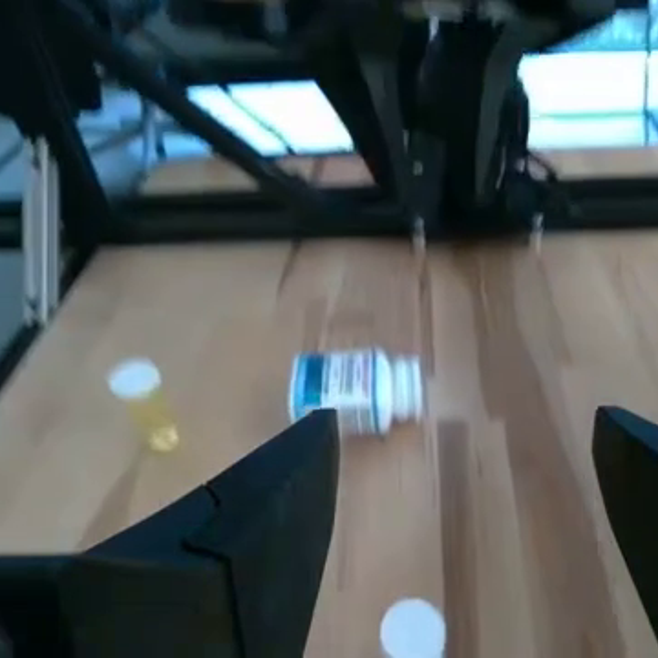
how much the gripper must go left-right, up-down and front-back for touching the white cap at <413, 620>?
Estimate: 1.3cm to the left, 13.9cm down and 8.6cm forward.

In 3D, how far are the fingertips from the white bottle at <357, 382>?
Around 26.4cm to the white bottle at <357, 382>.

